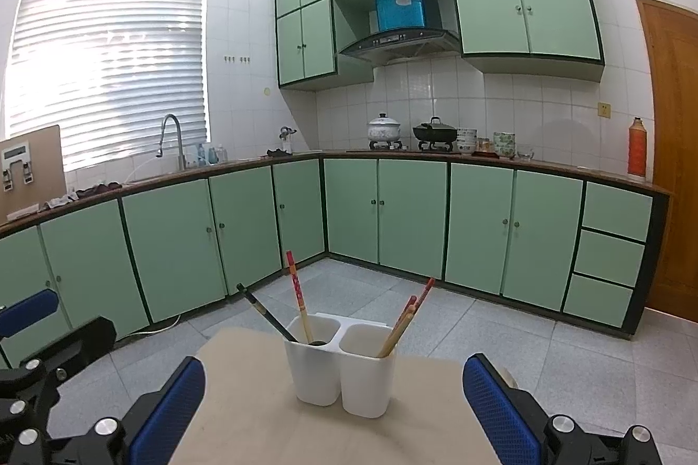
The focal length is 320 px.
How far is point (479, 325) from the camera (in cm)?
146.9
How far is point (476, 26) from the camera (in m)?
1.23
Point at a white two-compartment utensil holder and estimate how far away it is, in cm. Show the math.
Location: (343, 363)
Opposite edges: (286, 355), (393, 373)
Size in the image = sqrt((393 - 286)^2 + (373 - 355)^2) = 109 px
Actual size: about 14.4 cm
Depth = focal length * actual size / size in the image = 320 * 14.4 / 109 = 42.3 cm
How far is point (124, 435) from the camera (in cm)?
6.8
